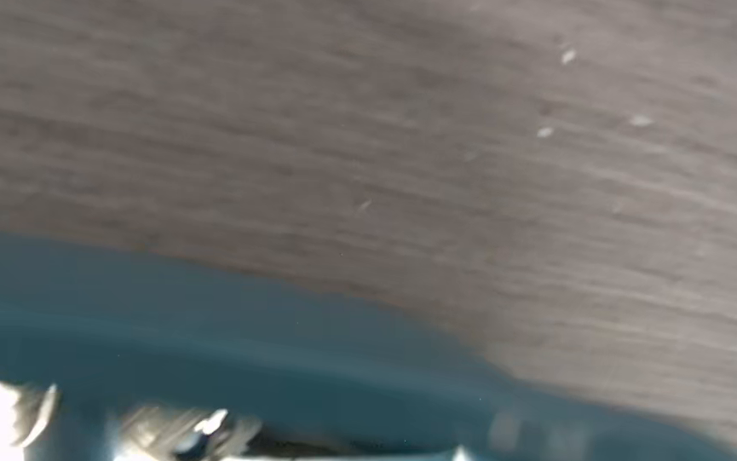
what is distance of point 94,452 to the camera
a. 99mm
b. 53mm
a
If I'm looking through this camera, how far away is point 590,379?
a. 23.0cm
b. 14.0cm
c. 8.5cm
b
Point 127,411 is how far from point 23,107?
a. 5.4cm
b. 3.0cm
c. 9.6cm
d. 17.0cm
a
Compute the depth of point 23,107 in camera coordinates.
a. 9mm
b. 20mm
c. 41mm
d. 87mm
d
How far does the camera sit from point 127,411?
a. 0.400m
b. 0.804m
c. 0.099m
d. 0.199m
c
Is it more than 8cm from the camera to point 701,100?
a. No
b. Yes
b
